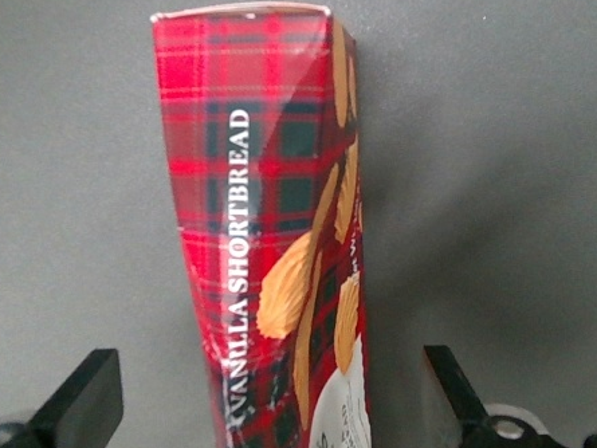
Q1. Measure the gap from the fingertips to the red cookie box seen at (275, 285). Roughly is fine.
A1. 2 in

